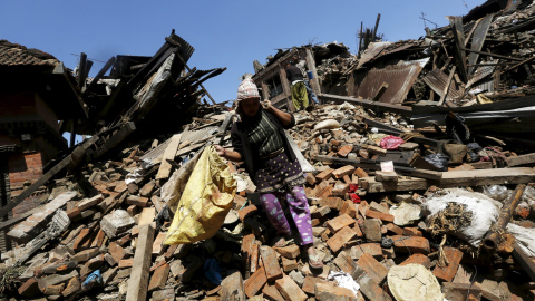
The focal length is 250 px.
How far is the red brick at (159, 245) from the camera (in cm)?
319.1
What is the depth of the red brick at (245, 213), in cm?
336.5
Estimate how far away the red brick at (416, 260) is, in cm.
246.1
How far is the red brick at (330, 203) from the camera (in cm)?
325.8
